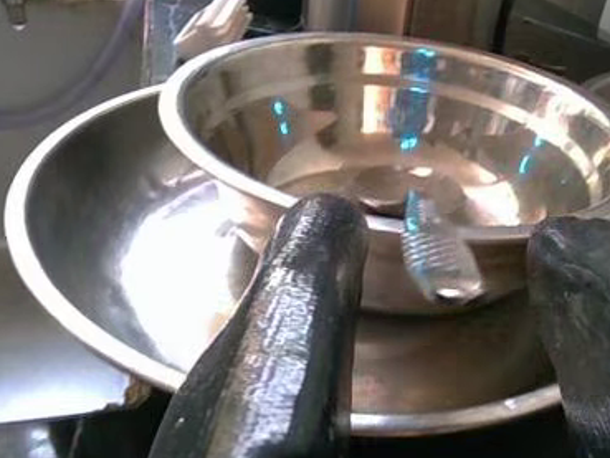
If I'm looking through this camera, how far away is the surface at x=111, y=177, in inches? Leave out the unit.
8.6

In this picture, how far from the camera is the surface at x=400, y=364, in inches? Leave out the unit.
6.7

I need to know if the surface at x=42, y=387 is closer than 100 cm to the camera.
yes

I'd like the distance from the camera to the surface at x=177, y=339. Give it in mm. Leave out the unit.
177

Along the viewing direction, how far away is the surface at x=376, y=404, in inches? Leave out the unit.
6.2

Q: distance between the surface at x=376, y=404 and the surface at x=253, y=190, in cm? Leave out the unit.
5.9

